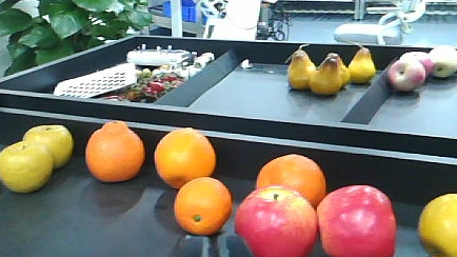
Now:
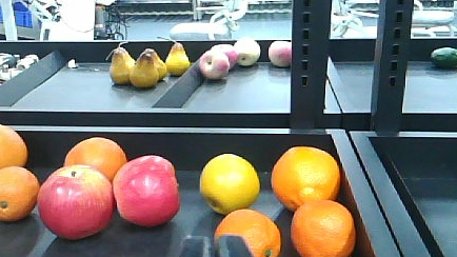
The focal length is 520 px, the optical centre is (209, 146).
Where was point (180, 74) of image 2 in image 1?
[364, 82]
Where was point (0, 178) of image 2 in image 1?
[195, 189]
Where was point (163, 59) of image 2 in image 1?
[346, 65]
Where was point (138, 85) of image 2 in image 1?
[318, 92]
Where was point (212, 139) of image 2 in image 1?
[427, 169]
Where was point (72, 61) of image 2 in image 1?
[246, 61]
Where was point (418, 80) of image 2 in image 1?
out of view
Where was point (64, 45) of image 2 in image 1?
[239, 45]
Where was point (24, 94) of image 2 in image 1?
[201, 93]
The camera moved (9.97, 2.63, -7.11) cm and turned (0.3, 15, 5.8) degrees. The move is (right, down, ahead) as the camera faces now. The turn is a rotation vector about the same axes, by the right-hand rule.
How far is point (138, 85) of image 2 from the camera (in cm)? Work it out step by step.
In image 1: (318, 92)
Lens distortion: small
Without the rotation = (318, 92) rotated by (-0.3, -15, -5.8) degrees = (175, 92)
Shift in x = 175 - 138 = 37 px
Pixels from centre = 175 - 209 = -34 px
Depth = (focal length · move right - pixels from centre · move ahead) / shift = (520 · 9.97 - (-34) · (-7.11)) / 37 = (5184.4 - 241.74) / 37 = 4942.66 / 37 = 133.6 cm
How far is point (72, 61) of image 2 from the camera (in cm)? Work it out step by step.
In image 1: (246, 61)
Lens distortion: small
Without the rotation = (246, 61) rotated by (-0.3, -15, -5.8) degrees = (100, 66)
Shift in x = 100 - 72 = 28 px
Pixels from centre = 100 - 209 = -109 px
Depth = (focal length · move right - pixels from centre · move ahead) / shift = (520 · 9.97 - (-109) · (-7.11)) / 28 = (5184.4 - 774.99) / 28 = 4409.41 / 28 = 157.5 cm
